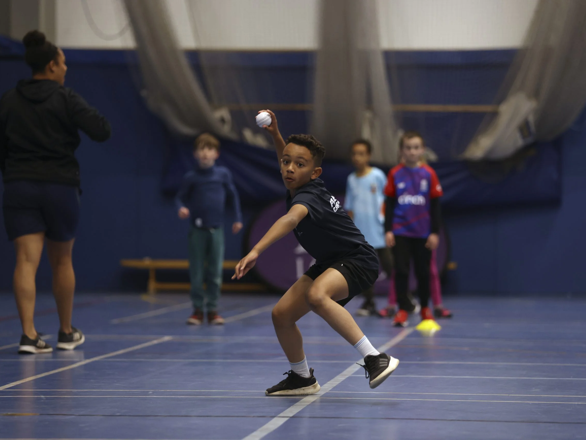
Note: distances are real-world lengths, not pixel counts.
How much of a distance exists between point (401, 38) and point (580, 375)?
831 cm

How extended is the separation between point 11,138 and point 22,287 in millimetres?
867

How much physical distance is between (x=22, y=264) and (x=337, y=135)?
8.40m

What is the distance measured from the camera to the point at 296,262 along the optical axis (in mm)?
18438

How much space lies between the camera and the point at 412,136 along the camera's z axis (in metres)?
12.3

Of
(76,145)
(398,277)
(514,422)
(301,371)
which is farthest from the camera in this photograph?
(398,277)

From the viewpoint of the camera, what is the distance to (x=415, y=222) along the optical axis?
12.4 m

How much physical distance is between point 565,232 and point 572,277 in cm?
54

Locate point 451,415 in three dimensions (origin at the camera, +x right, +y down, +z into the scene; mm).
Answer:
(583, 717, 5907)

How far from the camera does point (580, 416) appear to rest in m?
5.83

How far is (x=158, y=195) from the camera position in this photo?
19759 millimetres

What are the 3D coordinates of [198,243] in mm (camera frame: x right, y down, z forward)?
(-762, 189, 12973)

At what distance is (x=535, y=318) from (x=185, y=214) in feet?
10.6

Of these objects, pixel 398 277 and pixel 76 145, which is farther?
pixel 398 277

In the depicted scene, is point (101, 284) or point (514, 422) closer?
point (514, 422)

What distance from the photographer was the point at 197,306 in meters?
13.0

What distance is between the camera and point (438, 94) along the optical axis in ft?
54.6

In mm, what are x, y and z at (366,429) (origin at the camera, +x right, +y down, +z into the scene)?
(248, 708, 5425)

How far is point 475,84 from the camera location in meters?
16.6

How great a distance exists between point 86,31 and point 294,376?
1267 centimetres

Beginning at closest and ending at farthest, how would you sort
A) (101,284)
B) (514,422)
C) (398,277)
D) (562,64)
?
1. (514,422)
2. (398,277)
3. (562,64)
4. (101,284)

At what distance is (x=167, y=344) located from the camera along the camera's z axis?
10247 mm
